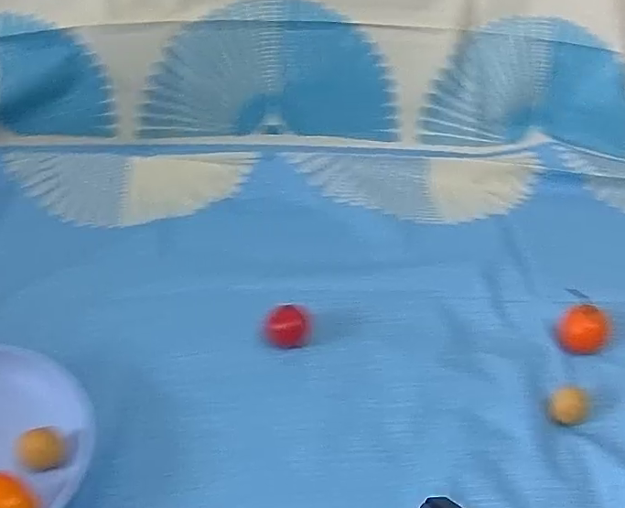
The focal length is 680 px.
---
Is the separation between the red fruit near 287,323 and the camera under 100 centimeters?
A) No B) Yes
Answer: B)
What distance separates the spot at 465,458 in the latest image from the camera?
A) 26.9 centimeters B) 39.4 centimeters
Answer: B)
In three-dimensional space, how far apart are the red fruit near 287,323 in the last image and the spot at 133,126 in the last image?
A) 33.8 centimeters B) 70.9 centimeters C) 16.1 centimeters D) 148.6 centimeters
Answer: A)
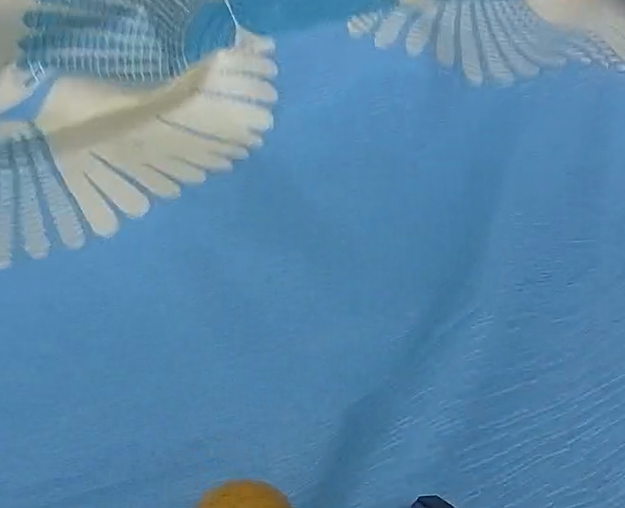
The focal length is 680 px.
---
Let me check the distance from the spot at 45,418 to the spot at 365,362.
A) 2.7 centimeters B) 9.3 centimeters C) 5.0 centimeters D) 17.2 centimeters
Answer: B)
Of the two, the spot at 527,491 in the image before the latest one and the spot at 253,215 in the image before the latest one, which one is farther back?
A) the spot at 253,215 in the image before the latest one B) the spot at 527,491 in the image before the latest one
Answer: A)
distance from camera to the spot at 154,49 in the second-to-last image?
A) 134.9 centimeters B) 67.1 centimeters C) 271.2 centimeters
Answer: B)
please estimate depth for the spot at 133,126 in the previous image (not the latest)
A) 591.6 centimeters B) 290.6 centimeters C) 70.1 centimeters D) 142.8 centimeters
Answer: C)
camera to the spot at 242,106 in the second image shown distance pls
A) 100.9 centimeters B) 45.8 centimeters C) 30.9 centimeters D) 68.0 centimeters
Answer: C)
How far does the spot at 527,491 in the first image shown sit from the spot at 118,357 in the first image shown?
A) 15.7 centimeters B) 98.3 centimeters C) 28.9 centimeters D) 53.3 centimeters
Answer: C)
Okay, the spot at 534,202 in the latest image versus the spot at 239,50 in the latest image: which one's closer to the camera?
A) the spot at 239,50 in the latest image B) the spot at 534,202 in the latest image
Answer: B)
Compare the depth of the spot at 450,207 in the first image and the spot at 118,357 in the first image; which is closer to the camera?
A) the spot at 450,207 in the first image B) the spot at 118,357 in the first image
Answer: B)
